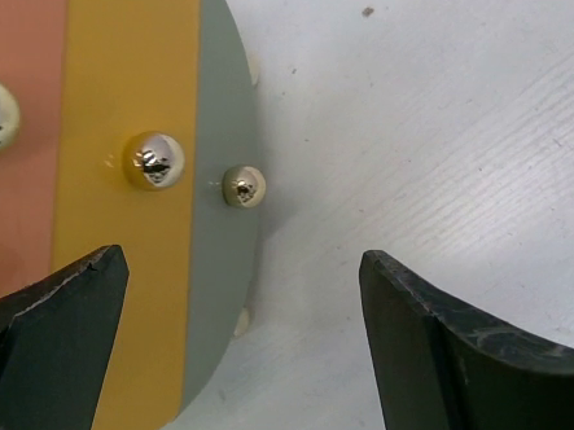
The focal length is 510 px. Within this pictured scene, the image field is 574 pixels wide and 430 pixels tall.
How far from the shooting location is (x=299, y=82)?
0.316m

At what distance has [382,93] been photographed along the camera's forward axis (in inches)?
11.68

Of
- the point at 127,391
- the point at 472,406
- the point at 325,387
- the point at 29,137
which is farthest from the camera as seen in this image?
the point at 325,387

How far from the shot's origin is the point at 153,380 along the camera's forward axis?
0.698ft

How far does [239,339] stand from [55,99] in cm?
20.4

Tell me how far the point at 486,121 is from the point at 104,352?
22.8 cm

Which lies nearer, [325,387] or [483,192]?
[483,192]

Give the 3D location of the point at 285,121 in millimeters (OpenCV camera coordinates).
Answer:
(-1, -59, 318)

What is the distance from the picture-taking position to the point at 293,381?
30.7 cm

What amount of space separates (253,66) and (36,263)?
0.700 ft

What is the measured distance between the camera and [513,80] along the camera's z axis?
10.69 inches

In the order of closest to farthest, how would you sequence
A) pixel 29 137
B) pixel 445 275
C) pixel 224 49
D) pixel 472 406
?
pixel 472 406
pixel 29 137
pixel 224 49
pixel 445 275

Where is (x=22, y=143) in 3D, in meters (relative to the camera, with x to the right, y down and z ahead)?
(-0.081, -0.022, 0.150)

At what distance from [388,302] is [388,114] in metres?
0.195

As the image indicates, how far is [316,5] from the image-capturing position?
1.033 feet

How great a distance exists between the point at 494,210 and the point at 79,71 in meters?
0.212

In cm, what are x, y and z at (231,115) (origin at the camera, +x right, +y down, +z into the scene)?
(-2.9, -5.2, 26.5)

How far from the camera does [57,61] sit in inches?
6.29

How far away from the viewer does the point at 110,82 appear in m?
0.180

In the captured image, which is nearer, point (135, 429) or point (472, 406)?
point (472, 406)

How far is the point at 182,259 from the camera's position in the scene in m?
0.228

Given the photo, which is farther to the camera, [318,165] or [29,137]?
[318,165]

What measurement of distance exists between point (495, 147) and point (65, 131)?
0.214 m
